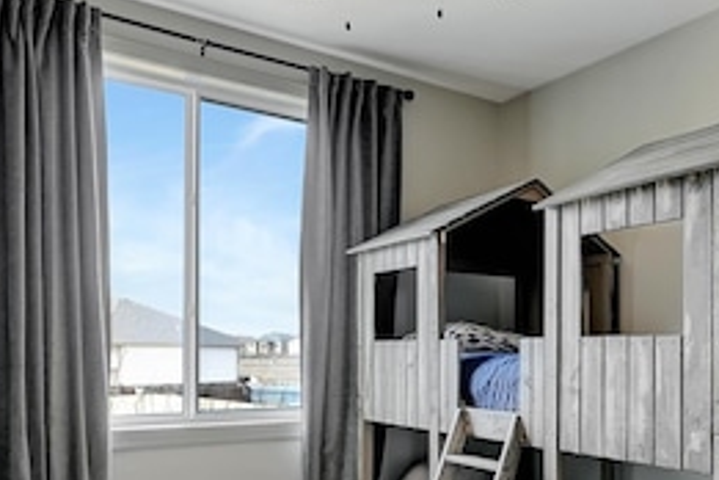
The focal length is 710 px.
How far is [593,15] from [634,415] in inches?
83.6

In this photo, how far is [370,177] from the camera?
13.1 ft

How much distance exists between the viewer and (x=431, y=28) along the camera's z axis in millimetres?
3733

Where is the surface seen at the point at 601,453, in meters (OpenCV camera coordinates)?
(0.81, 0.71, 2.20)

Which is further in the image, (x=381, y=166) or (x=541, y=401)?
(x=381, y=166)

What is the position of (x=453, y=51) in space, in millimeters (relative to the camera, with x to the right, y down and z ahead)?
(525, -954, 3983)

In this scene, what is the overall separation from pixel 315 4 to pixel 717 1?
5.99 ft

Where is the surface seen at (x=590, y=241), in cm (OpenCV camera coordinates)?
(128, 2, 382)

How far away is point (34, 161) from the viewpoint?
10.4ft

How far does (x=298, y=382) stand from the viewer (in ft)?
12.4

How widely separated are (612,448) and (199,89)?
267 centimetres

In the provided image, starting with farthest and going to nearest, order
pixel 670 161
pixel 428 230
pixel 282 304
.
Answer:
pixel 282 304
pixel 428 230
pixel 670 161

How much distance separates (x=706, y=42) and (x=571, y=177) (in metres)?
1.01

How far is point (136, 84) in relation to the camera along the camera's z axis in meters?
3.71

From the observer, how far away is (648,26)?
141 inches

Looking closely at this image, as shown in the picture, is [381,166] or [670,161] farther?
[381,166]

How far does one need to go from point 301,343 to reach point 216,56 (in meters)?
1.45

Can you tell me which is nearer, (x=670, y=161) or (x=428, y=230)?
(x=670, y=161)

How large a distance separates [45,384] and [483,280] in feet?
7.88

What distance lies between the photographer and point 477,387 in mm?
2948

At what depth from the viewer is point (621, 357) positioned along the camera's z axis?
219cm

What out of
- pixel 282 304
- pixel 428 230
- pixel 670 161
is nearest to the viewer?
pixel 670 161

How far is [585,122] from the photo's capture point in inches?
161
